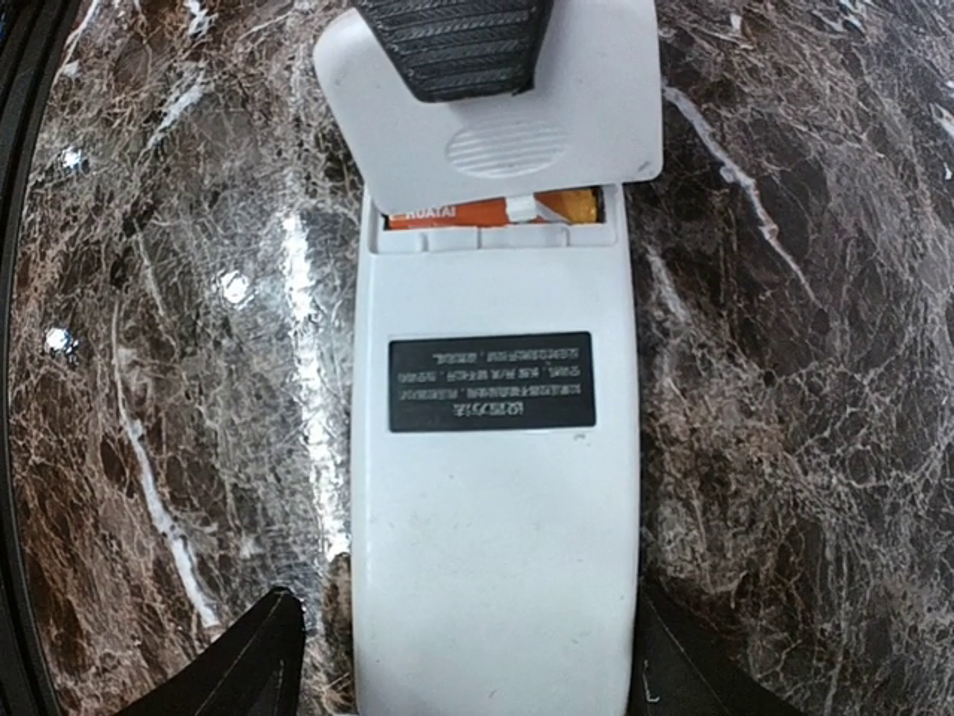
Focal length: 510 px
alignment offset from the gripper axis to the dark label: Right: 0.7 cm and up: 4.5 cm.
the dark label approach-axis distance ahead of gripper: 1.7 cm.
